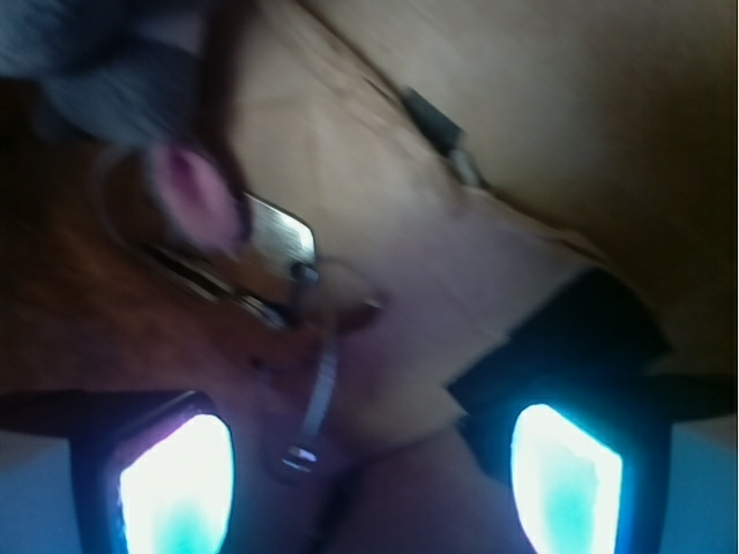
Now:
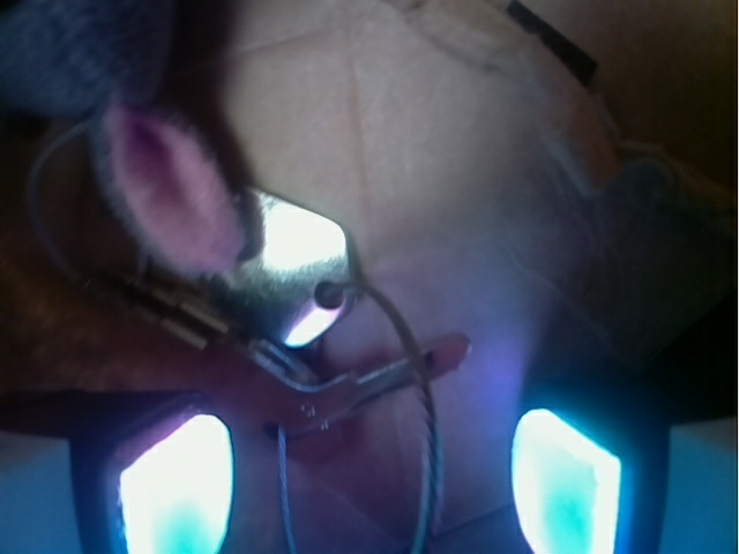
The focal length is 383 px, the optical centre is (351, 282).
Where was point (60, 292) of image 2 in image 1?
[110, 255]
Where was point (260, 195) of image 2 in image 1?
[253, 199]
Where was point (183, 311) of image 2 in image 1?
[199, 274]
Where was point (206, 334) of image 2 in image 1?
[214, 291]
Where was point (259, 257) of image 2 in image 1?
[252, 240]
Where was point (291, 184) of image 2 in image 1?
[273, 193]
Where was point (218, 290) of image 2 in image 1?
[224, 260]
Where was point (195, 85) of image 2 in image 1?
[211, 122]
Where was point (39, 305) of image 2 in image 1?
[94, 263]
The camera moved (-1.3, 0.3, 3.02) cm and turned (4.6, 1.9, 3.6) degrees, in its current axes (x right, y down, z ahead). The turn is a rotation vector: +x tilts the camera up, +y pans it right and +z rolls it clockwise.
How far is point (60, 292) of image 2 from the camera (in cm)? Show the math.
Match in image 1: (110, 255)
Lens distortion: too large to triangulate
Depth ~ 8.1 cm
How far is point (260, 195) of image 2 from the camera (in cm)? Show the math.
Match in image 1: (253, 199)
Lens distortion: small
Without the rotation = (253, 199) rotated by (-4.6, -1.9, -3.6) degrees = (237, 237)
Shift in y = 237 - 195 = 42 px
Pixels from centre = 237 - 282 = -45 px
Depth = (focal length * move down - pixels from centre * move ahead) / shift = (383 * 0.3 - (-45) * 3.02) / 42 = (114.9 - (-135.9)) / 42 = 250.8 / 42 = 6.0 cm
